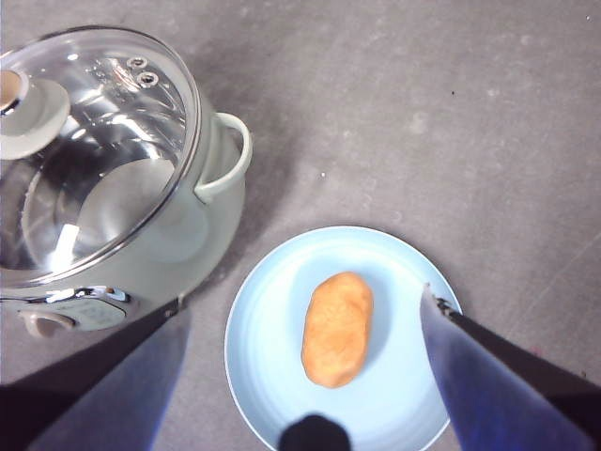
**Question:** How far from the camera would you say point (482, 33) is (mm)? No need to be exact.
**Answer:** 490

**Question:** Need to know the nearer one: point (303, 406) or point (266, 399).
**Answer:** point (266, 399)

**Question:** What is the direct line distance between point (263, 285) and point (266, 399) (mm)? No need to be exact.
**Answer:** 311

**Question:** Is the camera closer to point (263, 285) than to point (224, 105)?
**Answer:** yes

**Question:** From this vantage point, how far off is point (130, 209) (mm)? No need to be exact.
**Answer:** 432

